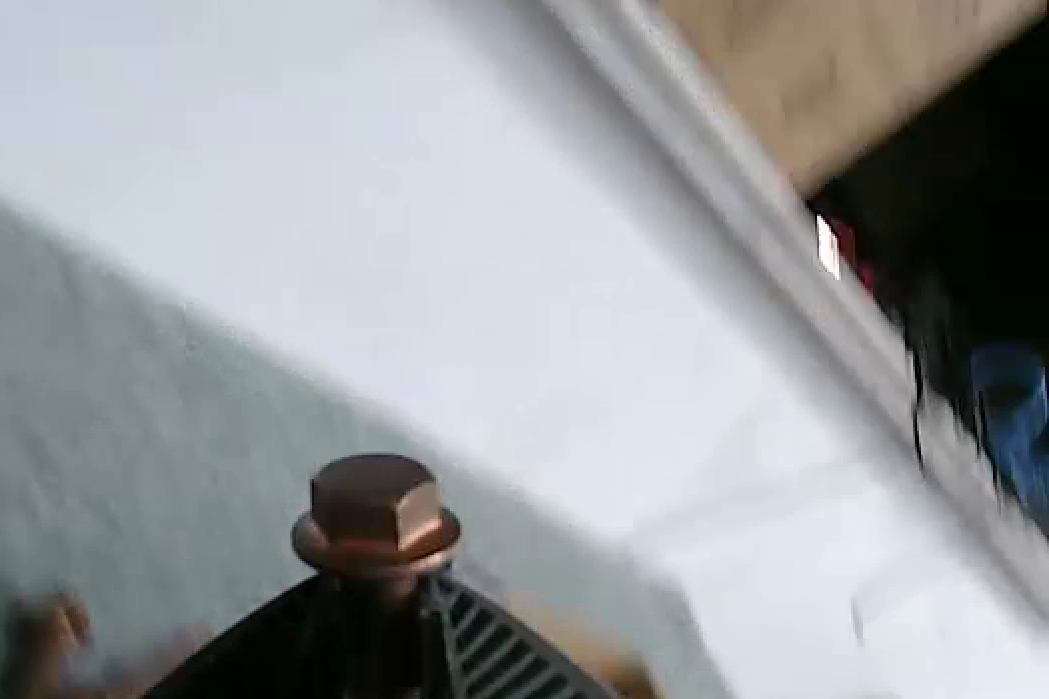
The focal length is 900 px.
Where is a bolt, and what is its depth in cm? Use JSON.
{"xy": [374, 512], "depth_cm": 11.8}
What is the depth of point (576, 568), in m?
0.615
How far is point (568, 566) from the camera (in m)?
0.604
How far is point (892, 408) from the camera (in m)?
0.746
